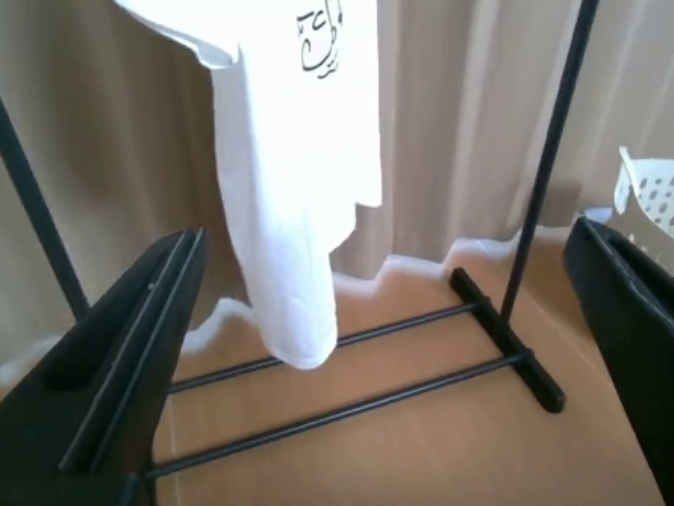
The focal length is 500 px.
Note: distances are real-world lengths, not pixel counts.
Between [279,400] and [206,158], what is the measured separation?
0.480 meters

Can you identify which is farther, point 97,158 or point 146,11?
point 97,158

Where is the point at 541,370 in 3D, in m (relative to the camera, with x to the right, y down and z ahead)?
(0.406, 0.233, 0.965)

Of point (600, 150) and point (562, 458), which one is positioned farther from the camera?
point (600, 150)

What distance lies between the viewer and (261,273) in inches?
20.36

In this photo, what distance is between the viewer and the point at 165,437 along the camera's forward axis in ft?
2.992

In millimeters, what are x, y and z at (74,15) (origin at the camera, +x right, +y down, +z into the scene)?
(-366, -332, 699)

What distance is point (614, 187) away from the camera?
1358 millimetres

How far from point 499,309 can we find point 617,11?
67.8cm

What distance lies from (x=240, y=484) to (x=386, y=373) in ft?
1.159

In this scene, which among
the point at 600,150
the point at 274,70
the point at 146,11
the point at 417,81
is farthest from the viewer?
the point at 600,150

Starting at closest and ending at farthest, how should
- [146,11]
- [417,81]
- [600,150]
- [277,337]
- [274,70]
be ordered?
[146,11]
[274,70]
[277,337]
[417,81]
[600,150]

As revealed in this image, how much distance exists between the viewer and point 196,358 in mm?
1056

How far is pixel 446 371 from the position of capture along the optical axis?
3.324ft

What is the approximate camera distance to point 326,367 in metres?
1.031

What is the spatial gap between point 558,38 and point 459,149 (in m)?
0.284

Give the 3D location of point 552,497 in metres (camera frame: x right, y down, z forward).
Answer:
(0.360, 0.409, 0.805)

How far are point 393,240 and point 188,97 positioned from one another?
619 mm

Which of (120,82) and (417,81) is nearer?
(120,82)

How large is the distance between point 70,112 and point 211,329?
1.766 feet

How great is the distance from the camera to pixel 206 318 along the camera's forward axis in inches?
44.82

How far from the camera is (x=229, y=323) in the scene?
113.4cm

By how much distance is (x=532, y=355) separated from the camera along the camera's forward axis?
3.272 feet
